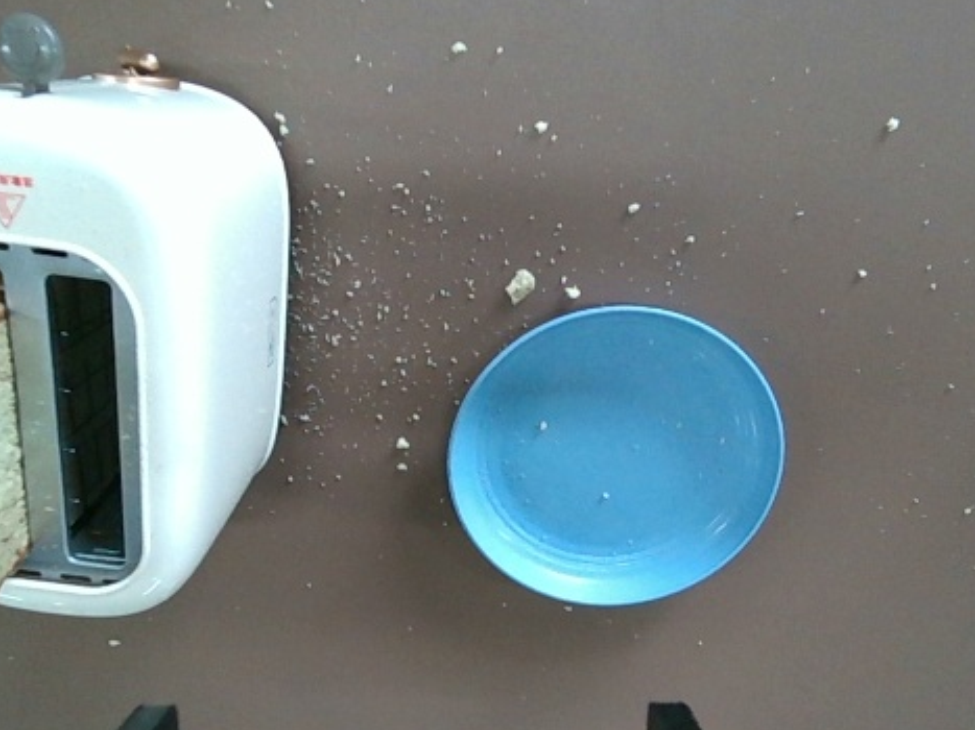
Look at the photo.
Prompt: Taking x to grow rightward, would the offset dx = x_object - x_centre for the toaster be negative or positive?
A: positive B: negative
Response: B

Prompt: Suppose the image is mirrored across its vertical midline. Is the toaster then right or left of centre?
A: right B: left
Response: A

